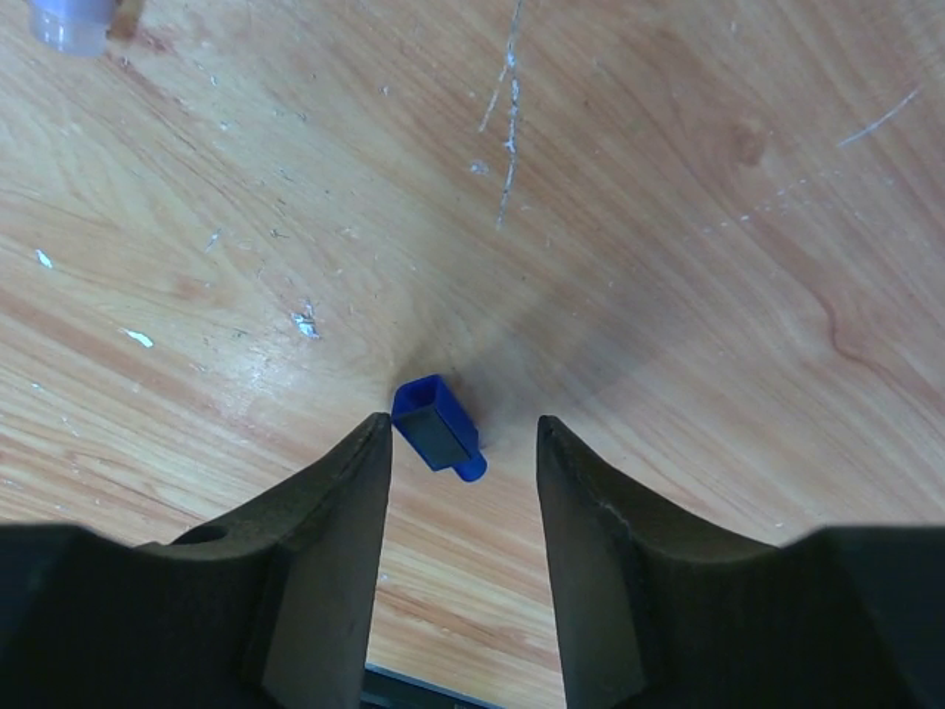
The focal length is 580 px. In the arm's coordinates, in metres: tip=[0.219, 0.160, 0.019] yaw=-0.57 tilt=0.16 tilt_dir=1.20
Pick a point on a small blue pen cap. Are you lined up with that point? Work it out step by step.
Small blue pen cap: pixel (428, 414)
Spot straight below the gripper: (443, 426)
Error right in the picture ≈ -0.003 m
Error up in the picture ≈ 0.011 m
Picture right, in the arm's axes = (cos(yaw), sin(yaw)) = (cos(-0.57), sin(-0.57)) = (0.842, -0.540)
Picture up, in the arm's axes = (-sin(yaw), cos(yaw)) = (0.540, 0.842)
Move = error right × picture right + error up × picture up = -0.003 × (0.842, -0.540) + 0.011 × (0.540, 0.842) = (0.003, 0.011) m
Target = tip + move = (0.219, 0.160) + (0.003, 0.011) = (0.222, 0.171) m
Length of the move = √(0.003² + 0.011²) = 0.011 m
Lined up (within 0.02 m)? 0.011 < 0.02, so yes
